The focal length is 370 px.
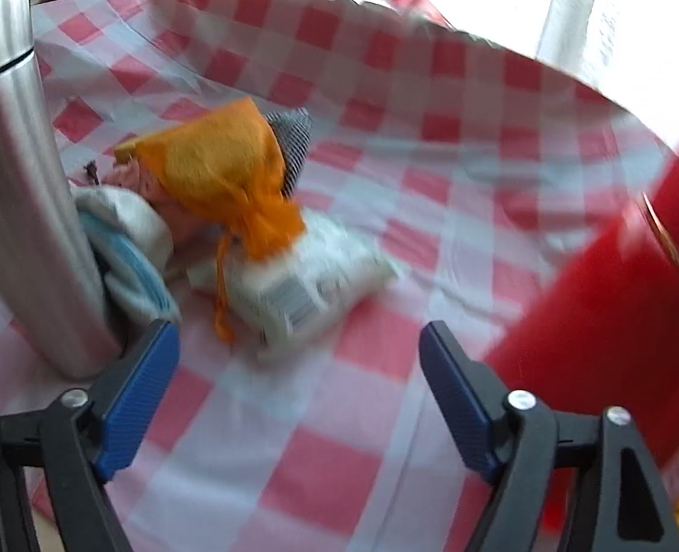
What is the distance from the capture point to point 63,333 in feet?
0.509

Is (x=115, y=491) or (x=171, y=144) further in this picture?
(x=171, y=144)

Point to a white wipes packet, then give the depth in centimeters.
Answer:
(307, 291), 22.3 centimeters

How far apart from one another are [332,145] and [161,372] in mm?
386

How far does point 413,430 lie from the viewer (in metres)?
0.217

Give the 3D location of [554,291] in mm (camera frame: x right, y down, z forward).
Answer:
(118, 12, 179)

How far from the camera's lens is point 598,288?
142 millimetres

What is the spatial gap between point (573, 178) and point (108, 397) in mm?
464

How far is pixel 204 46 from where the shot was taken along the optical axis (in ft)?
1.514

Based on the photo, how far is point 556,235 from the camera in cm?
34.6

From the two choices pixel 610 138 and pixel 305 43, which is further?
pixel 305 43

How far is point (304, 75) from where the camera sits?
18.87 inches

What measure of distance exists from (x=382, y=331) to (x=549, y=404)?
0.440ft

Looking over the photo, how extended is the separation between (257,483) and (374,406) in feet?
0.283

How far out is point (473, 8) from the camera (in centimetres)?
43.3

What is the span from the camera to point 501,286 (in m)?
0.317

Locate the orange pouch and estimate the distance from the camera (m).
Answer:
(222, 165), 0.224 m

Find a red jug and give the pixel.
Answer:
(643, 309)

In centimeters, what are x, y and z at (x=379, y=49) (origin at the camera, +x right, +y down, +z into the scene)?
(6.2, -30.8, 44.2)

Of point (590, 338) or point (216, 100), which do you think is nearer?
point (590, 338)
